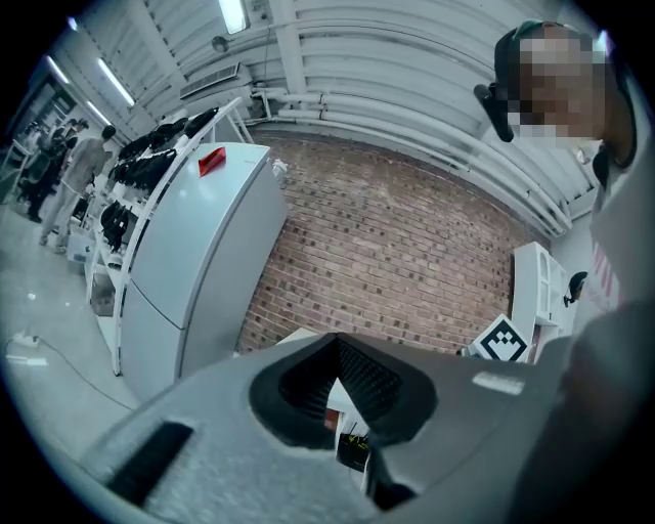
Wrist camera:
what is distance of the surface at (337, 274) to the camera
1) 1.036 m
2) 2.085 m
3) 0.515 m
1
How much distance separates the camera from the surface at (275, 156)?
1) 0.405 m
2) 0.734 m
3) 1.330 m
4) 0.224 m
3
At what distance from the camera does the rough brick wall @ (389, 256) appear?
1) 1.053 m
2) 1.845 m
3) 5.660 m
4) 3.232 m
1
